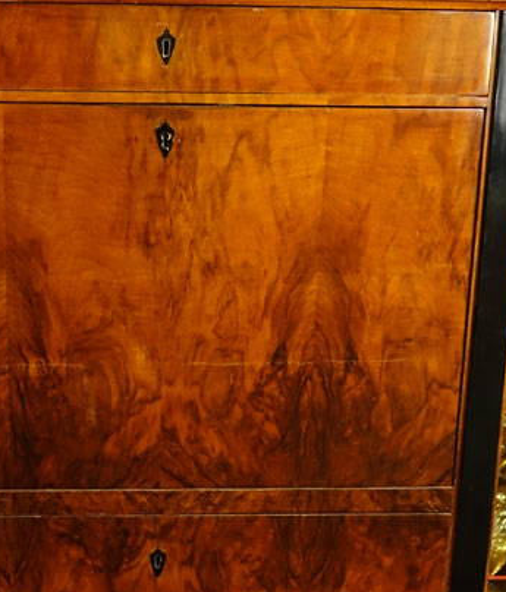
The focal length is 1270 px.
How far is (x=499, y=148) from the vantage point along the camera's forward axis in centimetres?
176

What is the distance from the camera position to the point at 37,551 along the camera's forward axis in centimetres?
183

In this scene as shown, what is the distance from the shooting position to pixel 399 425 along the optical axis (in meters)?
1.84

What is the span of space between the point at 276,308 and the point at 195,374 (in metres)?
0.15

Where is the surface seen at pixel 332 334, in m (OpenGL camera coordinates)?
(0.11, -0.05, -1.80)

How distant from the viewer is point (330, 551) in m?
1.88

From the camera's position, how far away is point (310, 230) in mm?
1763

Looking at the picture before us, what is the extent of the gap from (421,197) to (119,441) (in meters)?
0.54

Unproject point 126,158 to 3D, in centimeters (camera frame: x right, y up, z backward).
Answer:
(-17, 18, -171)

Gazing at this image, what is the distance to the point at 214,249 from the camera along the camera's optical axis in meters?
1.75

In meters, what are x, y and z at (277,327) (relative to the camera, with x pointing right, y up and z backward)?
(0.03, -0.04, -1.79)

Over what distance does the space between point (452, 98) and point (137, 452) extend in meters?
0.65

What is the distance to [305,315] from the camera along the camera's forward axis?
1.79 metres

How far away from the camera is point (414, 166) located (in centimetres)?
176

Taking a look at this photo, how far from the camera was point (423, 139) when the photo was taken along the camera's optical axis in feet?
5.74

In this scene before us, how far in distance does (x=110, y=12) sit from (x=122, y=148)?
0.17 meters

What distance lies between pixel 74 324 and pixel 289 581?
508 millimetres

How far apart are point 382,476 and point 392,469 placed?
18 millimetres
